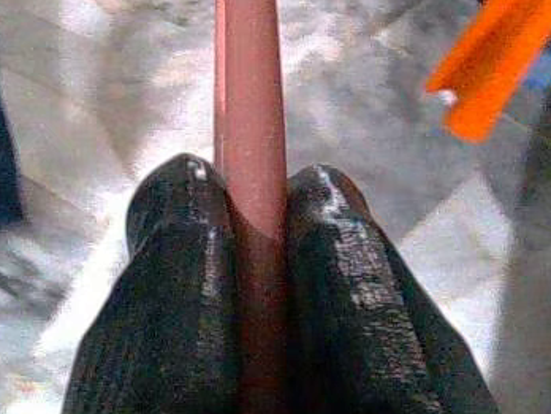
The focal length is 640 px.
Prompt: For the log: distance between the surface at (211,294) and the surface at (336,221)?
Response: Somewhere around 20 mm.

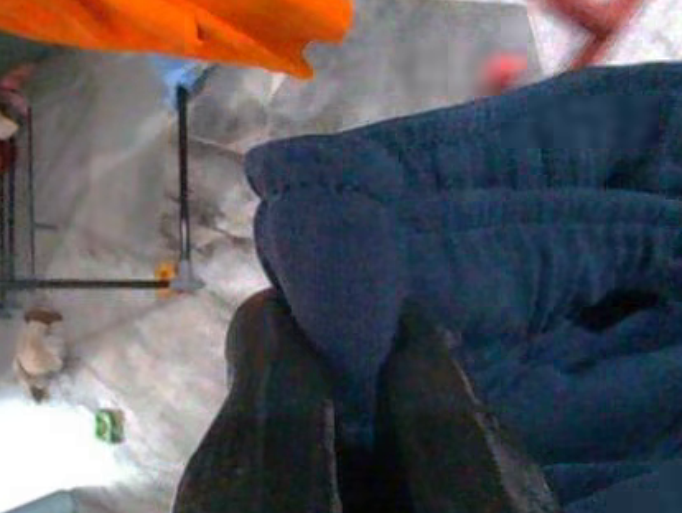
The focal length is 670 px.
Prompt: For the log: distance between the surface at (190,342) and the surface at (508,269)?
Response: Somewhere around 1154 mm.

